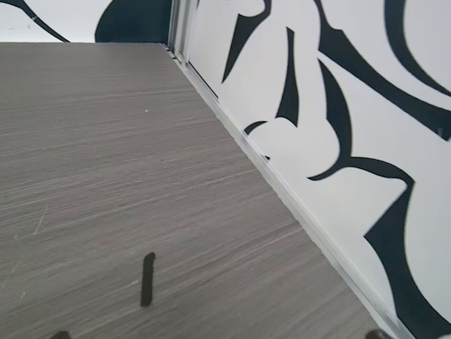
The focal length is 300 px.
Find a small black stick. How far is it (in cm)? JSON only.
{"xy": [150, 256], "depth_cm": 25.5}
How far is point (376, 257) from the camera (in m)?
0.322
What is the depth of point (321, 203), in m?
0.378
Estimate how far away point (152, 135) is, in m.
0.367
